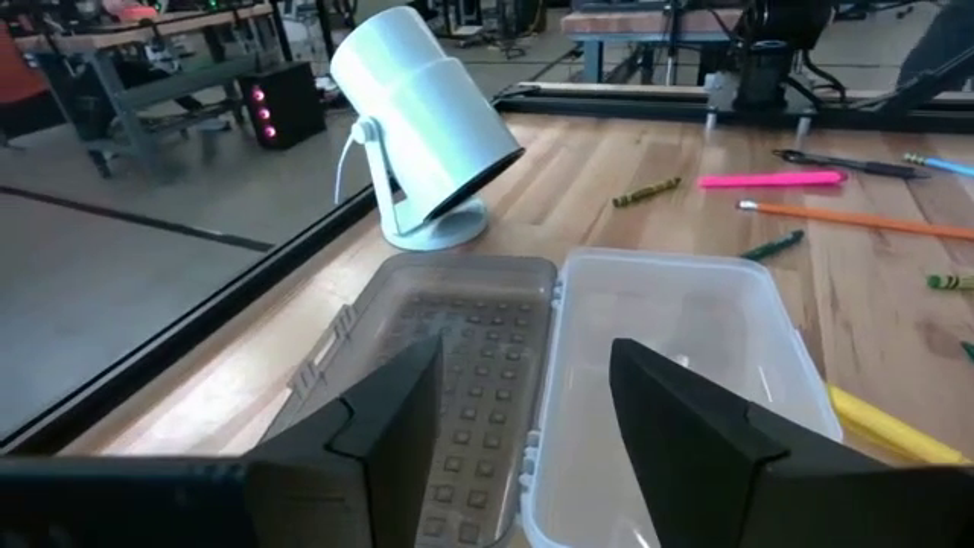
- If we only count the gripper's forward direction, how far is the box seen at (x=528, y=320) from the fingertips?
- About 8.8 inches, forward only.
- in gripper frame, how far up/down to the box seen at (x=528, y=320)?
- The TCP, moving up or down in the gripper's frame to center on the box seen at (x=528, y=320), needs to go 3.6 inches down.
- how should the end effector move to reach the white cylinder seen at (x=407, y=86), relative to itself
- 3.0 inches to the left, 2.6 inches up and 12.1 inches forward to get there.
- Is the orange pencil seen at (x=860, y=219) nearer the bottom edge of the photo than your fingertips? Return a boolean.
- False.
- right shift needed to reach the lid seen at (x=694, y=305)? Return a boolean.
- true
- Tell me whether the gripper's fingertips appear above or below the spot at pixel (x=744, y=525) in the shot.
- In the shot, the gripper's fingertips are above the spot at pixel (x=744, y=525).
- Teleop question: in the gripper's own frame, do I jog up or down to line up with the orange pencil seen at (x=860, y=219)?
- For pointing at the orange pencil seen at (x=860, y=219), the required vertical shift in the tool frame is down.
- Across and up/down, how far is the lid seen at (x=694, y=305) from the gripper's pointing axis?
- Aligning the claw with the lid seen at (x=694, y=305) in gripper coordinates takes 5.3 inches to the right and 3.2 inches down.
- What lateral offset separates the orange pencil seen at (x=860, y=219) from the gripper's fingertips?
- Looks like 12.3 inches to the right.
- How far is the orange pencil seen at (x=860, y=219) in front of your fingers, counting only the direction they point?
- Around 12.7 inches forward.
